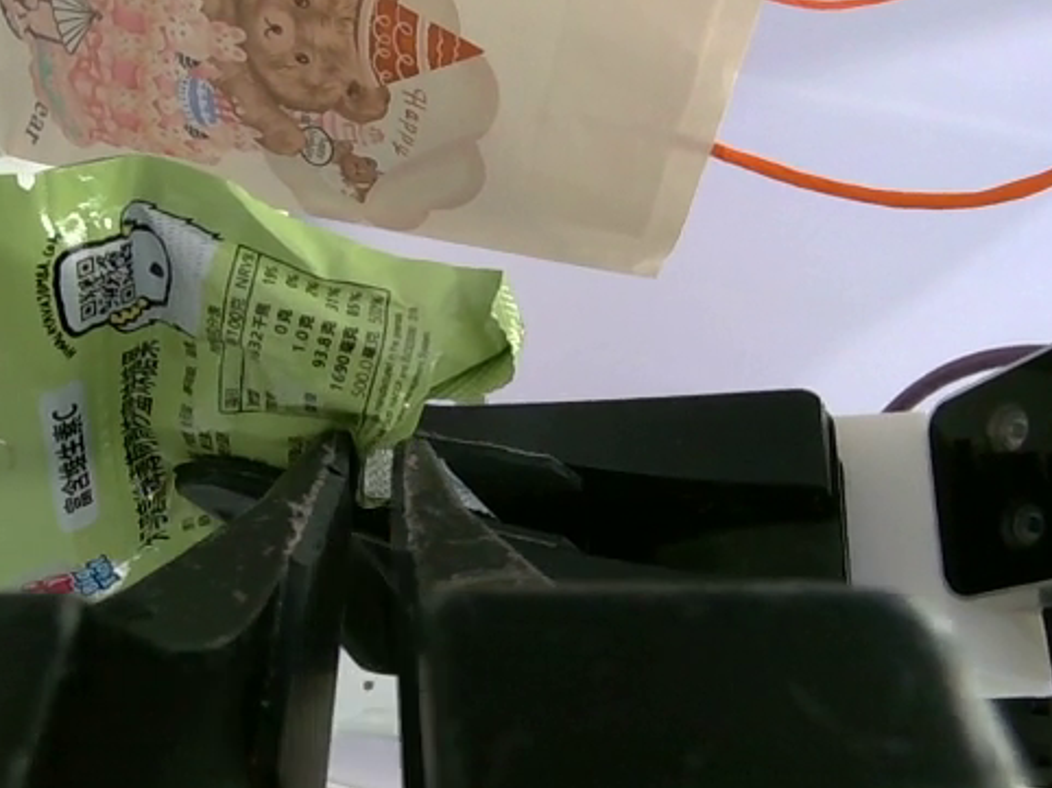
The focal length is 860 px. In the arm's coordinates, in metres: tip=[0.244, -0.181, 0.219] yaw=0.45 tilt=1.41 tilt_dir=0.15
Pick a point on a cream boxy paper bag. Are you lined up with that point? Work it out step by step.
Cream boxy paper bag: at (470, 33)
Spot straight below the gripper: (233, 430)
Offset right in the image ≈ 0.152 m
Offset up in the image ≈ -0.060 m (measured parallel to the ground, though from here the point appears above the landing spot)
Image right, in the arm's axes = (cos(yaw), sin(yaw)) = (cos(0.45), sin(0.45)) = (0.900, 0.435)
Image up, in the arm's axes = (-sin(yaw), cos(yaw)) = (-0.435, 0.900)
Move = offset right × image right + offset up × image up = 0.152 × (0.900, 0.435) + (-0.060) × (-0.435, 0.900) = (0.163, 0.012) m
Target = tip + move = (0.244, -0.181) + (0.163, 0.012) = (0.407, -0.169) m
Distance to move = √(0.163² + 0.012²) = 0.163 m
Lined up (within 0.02 m)? 0.163 ≥ 0.02, so no
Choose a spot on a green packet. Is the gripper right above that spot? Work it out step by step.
Green packet: at (116, 321)
Spot straight below the gripper: (233, 430)
Offset right in the image ≈ 0.012 m (measured parallel to the ground, though from here the point appears left of the landing spot)
Offset up in the image ≈ 0.012 m
Image right, in the arm's axes = (cos(yaw), sin(yaw)) = (cos(0.45), sin(0.45)) = (0.900, 0.435)
Image up, in the arm's axes = (-sin(yaw), cos(yaw)) = (-0.435, 0.900)
Move = offset right × image right + offset up × image up = 0.012 × (0.900, 0.435) + 0.012 × (-0.435, 0.900) = (0.006, 0.016) m
Target = tip + move = (0.244, -0.181) + (0.006, 0.016) = (0.250, -0.165) m
Distance to move = √(0.006² + 0.016²) = 0.017 m
Lined up (within 0.02 m)? 0.017 < 0.02, so yes
